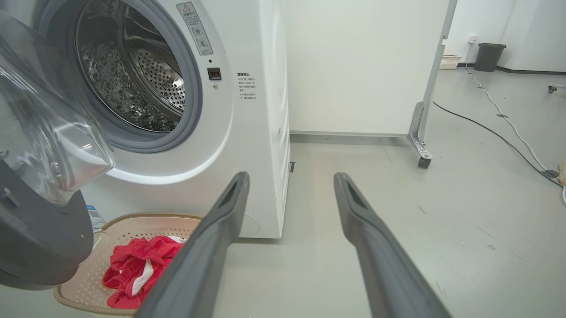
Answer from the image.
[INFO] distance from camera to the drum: 29.1 inches
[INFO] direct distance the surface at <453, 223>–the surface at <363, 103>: 22.2 inches
